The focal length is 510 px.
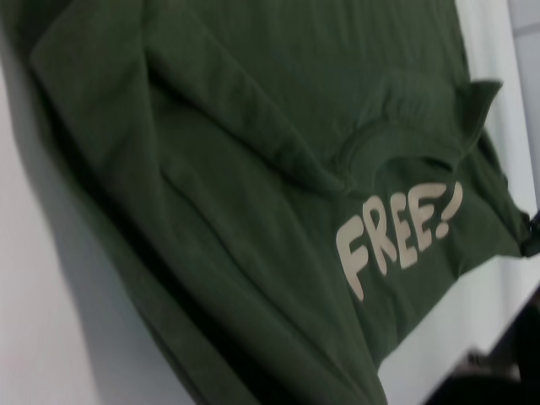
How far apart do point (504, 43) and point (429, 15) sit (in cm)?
34.7

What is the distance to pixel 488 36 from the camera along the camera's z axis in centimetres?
69.2

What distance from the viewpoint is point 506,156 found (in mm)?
697

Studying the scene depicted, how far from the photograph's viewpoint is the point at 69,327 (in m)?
0.207

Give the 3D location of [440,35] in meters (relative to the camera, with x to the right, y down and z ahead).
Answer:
(0.175, -0.169, 0.516)

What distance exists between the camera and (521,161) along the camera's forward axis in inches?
30.52

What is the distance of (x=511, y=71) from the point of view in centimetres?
79.0

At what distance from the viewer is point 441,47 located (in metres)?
0.514

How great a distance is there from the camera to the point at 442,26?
0.525m

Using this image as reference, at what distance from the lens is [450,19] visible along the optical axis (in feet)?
1.800

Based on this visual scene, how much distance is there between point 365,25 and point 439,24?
0.568 feet

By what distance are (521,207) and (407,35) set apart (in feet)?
1.319

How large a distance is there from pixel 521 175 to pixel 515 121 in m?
0.082

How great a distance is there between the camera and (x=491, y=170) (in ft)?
2.032

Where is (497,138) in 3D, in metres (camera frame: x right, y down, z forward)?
(0.300, -0.087, 0.669)

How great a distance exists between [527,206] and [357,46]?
525 millimetres

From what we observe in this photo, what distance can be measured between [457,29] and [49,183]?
50.0 cm

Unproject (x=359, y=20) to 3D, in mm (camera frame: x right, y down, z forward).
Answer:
(70, -136, 379)
